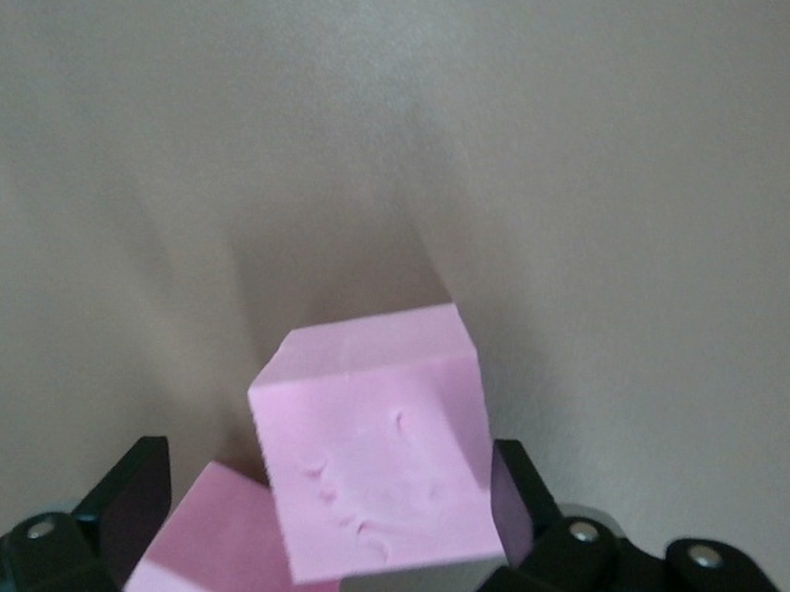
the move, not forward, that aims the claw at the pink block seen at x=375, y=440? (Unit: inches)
right by 0.5 inches, up by 0.6 inches
